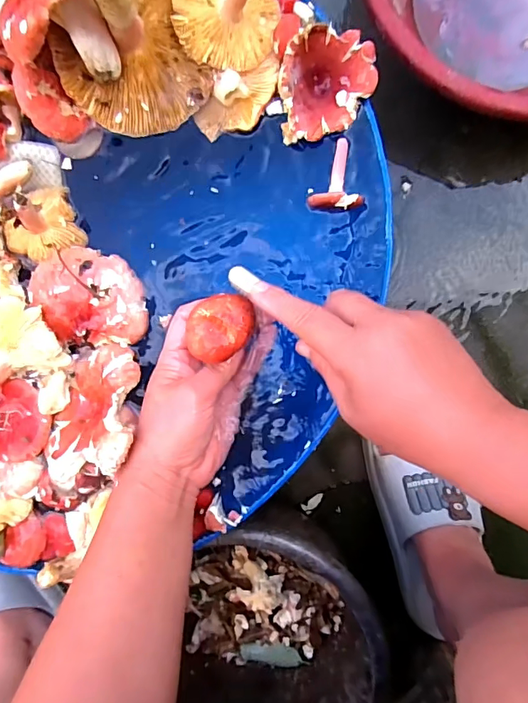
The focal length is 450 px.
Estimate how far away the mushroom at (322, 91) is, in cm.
32.2
